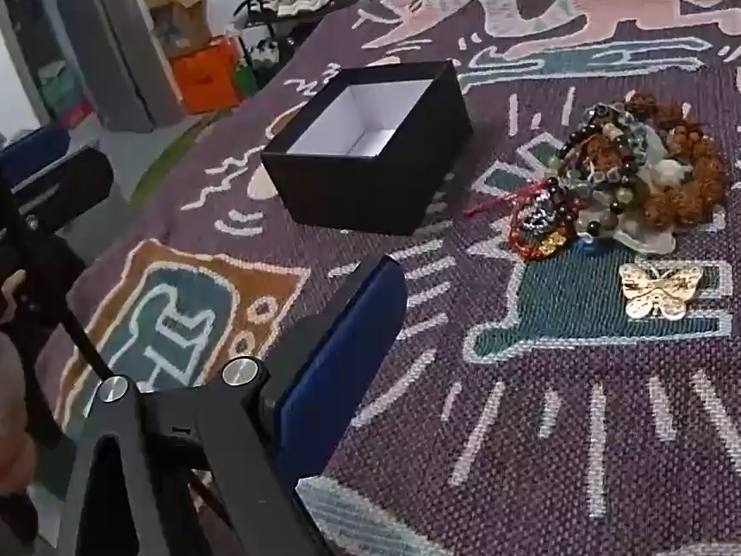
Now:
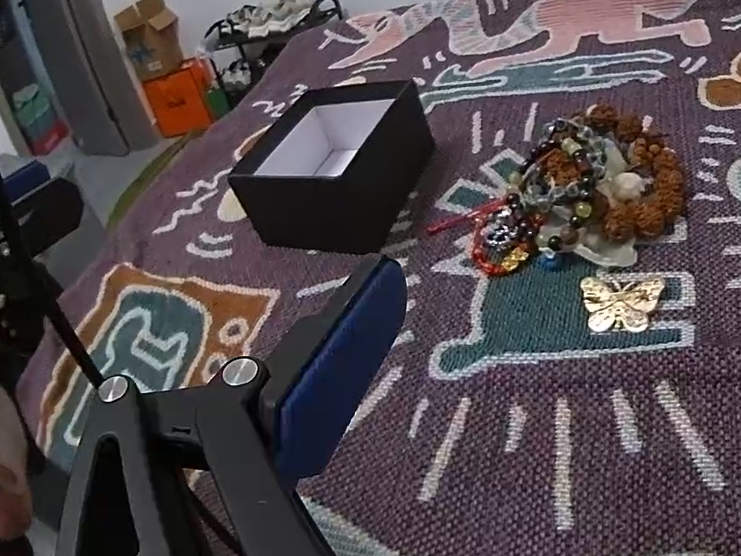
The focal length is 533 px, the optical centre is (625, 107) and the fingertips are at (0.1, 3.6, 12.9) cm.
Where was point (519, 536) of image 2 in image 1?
[550, 523]
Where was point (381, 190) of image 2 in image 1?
[417, 170]
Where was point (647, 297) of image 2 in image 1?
[685, 285]
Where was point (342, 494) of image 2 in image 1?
[370, 477]
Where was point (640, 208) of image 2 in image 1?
[680, 195]
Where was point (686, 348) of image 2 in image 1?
[723, 338]
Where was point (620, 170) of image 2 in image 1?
[660, 157]
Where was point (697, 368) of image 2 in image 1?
[734, 358]
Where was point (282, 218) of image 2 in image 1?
[314, 197]
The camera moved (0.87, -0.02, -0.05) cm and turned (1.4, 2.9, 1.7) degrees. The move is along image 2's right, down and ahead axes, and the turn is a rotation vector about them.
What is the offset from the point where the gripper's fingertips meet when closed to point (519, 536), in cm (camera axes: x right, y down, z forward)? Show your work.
Same point in image 1: (550, 523)
Lens distortion: too large to triangulate
Depth ~ 15.0 cm
Right of the camera ~ -4.0 cm
Down from the camera ~ 16.3 cm
From the fingertips = (right, down, depth) - fingertips = (-4.0, 16.3, 15.0) - (0.1, 3.6, 12.9) = (-4.1, 12.7, 2.1) cm
Between the fingers? no
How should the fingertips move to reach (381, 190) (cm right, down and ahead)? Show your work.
Same point in image 1: (417, 170)
Lens distortion: too large to triangulate
Depth ~ 30.3 cm
Right of the camera ~ -15.2 cm
Down from the camera ~ 5.1 cm
From the fingertips = (right, down, depth) - fingertips = (-15.2, 5.1, 30.3) - (0.1, 3.6, 12.9) = (-15.3, 1.5, 17.4) cm
Between the fingers? no
